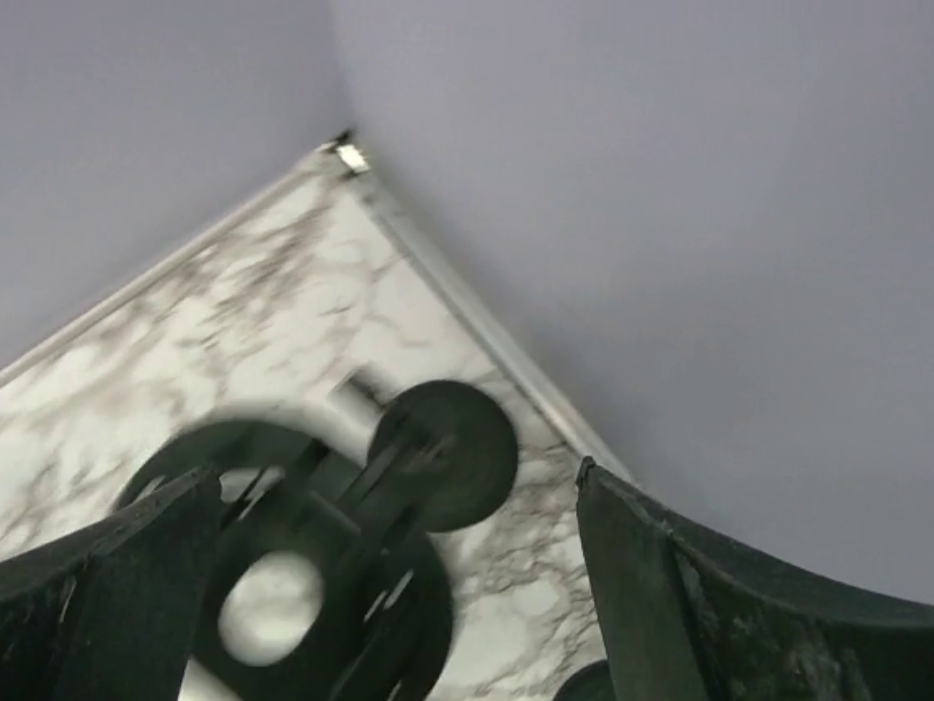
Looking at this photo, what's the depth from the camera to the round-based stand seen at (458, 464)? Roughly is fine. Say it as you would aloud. Eighteen inches
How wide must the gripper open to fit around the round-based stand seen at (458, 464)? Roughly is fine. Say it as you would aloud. Four inches
